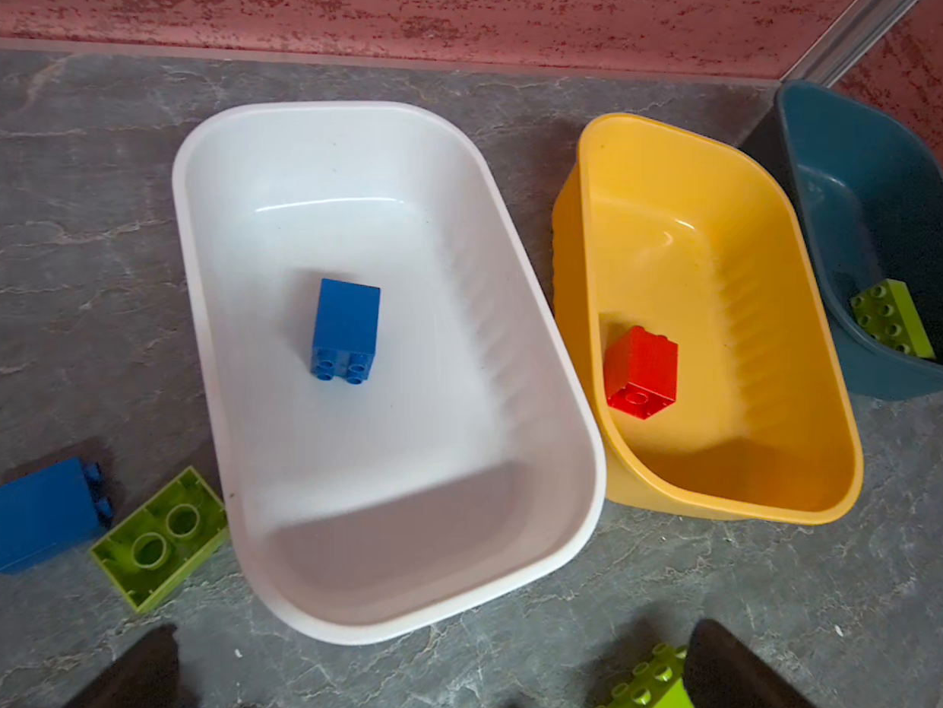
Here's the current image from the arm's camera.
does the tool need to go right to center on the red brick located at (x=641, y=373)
Yes.
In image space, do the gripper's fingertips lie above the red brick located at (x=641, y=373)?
No.
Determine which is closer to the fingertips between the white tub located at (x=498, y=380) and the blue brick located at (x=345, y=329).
The blue brick.
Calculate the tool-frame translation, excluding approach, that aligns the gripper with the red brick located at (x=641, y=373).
126 millimeters to the right; 55 millimeters down.
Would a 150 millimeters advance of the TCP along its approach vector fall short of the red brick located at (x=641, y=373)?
Yes.
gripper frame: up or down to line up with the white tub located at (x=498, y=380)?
Down.
